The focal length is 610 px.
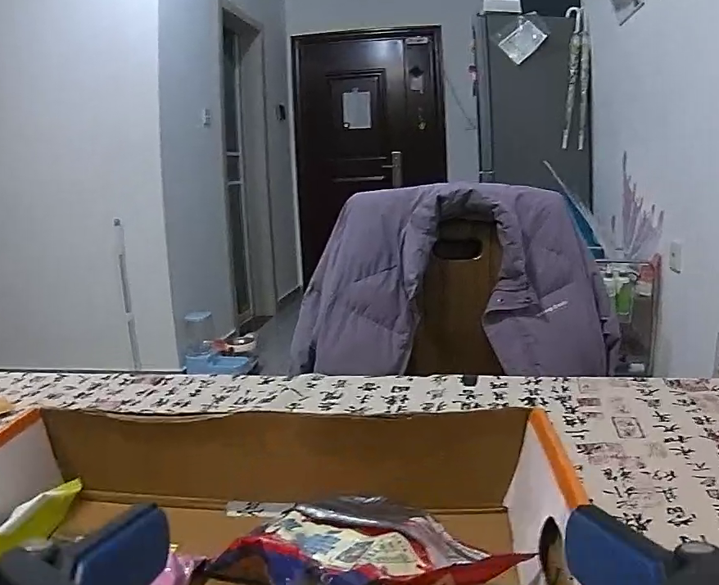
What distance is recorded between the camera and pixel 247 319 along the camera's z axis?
3.852 metres

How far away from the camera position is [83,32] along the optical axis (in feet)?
8.408

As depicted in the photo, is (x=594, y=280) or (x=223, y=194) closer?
(x=594, y=280)

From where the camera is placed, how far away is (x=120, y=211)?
2703 mm

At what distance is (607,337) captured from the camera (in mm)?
1099

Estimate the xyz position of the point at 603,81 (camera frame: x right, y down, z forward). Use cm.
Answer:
(108.0, -97.2, 247.3)

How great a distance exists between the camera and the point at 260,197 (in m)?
4.035

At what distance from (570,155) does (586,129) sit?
15.6 cm

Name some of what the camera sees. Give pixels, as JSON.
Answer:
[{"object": "red-blue wrapper", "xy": [360, 553]}]

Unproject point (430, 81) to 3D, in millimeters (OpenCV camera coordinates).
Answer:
(535, -1638, 4501)

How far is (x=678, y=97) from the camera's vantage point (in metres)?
1.559

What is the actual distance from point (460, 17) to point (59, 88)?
9.839 ft

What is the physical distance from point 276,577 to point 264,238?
154.06 inches

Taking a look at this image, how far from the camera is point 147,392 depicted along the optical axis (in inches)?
23.73

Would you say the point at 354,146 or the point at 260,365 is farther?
the point at 354,146

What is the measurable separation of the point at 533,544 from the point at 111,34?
9.635ft

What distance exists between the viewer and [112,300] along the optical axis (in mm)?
2784

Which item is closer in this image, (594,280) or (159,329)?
(594,280)
